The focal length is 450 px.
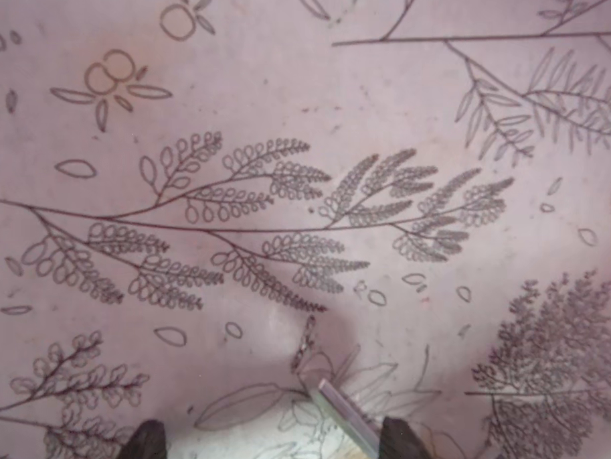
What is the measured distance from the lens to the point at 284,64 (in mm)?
86

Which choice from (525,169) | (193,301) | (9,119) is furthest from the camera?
(525,169)

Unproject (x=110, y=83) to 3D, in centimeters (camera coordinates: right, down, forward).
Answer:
(-3.5, -2.4, 7.6)

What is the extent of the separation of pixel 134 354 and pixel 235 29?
0.209 ft

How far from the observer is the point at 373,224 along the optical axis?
104mm

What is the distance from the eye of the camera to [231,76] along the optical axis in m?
0.08

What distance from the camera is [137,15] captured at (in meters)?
0.07

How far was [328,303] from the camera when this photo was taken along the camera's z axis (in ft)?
0.35

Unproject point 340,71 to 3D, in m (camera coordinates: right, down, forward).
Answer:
(0.007, -0.030, 0.090)

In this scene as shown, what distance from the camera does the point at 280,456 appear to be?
0.11 meters

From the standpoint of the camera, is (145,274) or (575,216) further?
(575,216)

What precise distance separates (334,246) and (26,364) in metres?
0.07

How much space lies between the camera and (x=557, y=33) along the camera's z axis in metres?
0.11

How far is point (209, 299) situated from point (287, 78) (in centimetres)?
4.5

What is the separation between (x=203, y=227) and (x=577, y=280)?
106 mm

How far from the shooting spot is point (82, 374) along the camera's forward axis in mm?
90

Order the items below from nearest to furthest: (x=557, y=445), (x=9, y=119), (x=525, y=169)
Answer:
(x=9, y=119) → (x=525, y=169) → (x=557, y=445)

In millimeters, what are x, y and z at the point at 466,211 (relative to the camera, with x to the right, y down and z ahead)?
(38, -4, 112)

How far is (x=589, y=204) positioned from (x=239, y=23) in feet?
0.34

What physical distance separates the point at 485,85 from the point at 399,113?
0.074 feet

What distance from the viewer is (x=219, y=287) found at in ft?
0.31

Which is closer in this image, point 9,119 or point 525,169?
point 9,119

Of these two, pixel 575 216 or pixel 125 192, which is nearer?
pixel 125 192
